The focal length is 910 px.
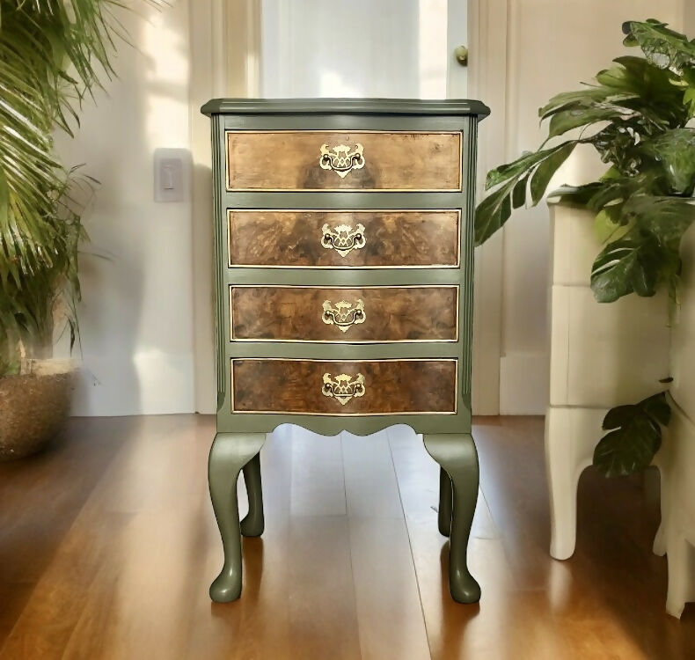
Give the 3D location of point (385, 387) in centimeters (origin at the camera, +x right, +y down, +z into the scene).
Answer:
(7, 10, 159)

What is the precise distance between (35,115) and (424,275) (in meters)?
0.85

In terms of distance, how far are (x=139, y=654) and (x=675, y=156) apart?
1170mm

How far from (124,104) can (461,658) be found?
1.96 m

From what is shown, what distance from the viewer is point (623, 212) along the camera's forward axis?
1.47 metres

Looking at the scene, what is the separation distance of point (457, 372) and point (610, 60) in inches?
61.0

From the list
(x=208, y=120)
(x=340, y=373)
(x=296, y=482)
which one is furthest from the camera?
(x=208, y=120)

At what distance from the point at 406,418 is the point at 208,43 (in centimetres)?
159

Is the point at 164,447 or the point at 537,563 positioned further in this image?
the point at 164,447

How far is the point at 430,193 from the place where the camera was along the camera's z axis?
5.02ft

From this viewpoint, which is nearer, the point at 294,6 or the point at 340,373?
the point at 340,373

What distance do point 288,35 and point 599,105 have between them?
1504 millimetres

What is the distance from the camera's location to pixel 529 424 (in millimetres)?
2746

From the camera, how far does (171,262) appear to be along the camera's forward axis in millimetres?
2801

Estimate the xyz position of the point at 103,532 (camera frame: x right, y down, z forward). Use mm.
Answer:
(-518, 430, 1923)

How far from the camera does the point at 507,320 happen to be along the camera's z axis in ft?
9.25

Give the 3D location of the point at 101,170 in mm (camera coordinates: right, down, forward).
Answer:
(-745, -484, 2746)

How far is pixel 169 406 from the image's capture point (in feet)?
9.32

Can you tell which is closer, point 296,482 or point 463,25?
point 296,482

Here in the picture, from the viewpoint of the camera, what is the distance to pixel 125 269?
2789 mm

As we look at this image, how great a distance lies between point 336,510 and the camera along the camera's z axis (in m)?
2.04

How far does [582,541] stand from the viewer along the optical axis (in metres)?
1.89

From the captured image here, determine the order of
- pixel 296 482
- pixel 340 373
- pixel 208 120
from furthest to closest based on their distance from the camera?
1. pixel 208 120
2. pixel 296 482
3. pixel 340 373
